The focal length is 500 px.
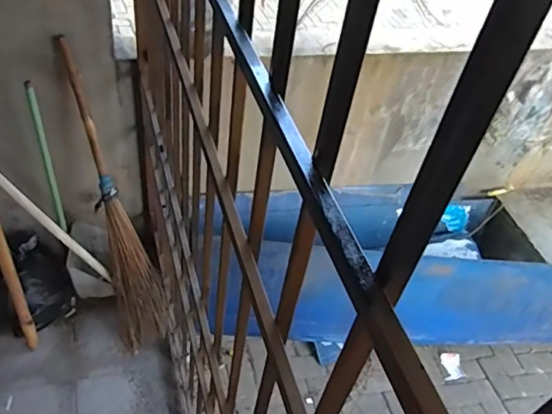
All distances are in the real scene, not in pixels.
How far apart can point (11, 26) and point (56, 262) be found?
0.83 metres

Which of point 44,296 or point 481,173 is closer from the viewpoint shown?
point 44,296

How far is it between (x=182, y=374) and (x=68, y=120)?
911 mm

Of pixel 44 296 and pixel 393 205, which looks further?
pixel 393 205

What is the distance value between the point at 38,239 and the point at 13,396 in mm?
572

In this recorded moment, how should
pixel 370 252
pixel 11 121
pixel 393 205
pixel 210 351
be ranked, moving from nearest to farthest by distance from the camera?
pixel 210 351 → pixel 11 121 → pixel 370 252 → pixel 393 205

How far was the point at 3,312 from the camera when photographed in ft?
5.36

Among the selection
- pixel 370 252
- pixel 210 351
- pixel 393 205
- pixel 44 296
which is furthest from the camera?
pixel 393 205

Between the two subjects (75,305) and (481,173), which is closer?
(75,305)

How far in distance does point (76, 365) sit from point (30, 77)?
35.98 inches

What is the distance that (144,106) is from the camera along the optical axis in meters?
1.64

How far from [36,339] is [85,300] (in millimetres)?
236

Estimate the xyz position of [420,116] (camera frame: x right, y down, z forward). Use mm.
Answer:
(528, -319, 2001)

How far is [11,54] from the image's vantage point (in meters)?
1.41

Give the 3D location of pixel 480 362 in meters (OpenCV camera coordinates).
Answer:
(0.873, 0.679, 2.168)

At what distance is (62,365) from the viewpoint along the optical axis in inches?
62.90

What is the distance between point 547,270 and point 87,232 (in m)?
1.80

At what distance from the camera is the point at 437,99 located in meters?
1.95

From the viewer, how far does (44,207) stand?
158.6 centimetres

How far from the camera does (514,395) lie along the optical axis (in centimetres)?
206.0

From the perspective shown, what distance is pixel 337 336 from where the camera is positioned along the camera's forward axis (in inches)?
78.07

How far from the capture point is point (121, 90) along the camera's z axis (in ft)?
5.22

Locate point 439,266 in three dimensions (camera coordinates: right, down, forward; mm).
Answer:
(619, 239, 1974)
